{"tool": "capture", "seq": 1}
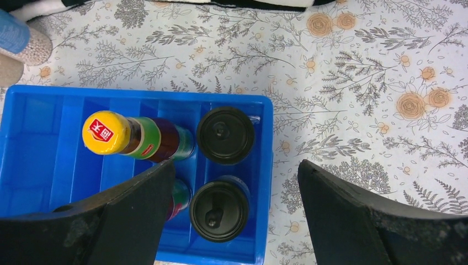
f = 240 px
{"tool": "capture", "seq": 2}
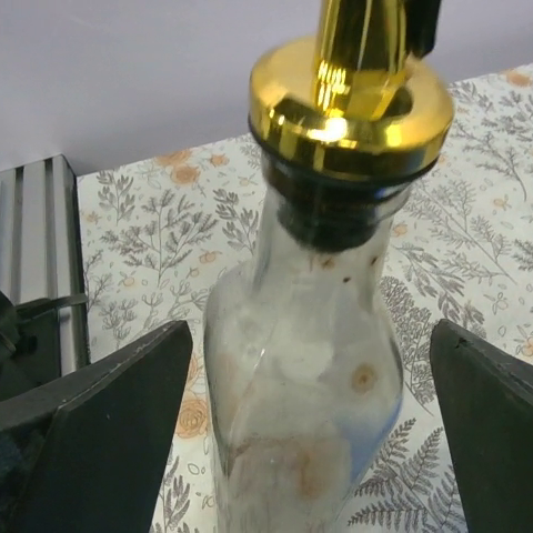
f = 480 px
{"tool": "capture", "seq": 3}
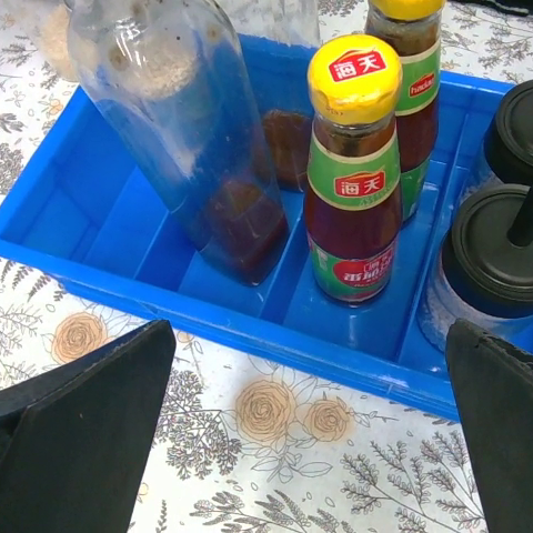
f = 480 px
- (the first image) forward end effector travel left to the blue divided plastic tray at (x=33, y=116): 15.3cm
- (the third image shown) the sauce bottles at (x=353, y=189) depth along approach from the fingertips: 7.5cm
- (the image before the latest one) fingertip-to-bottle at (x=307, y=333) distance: 3.8cm
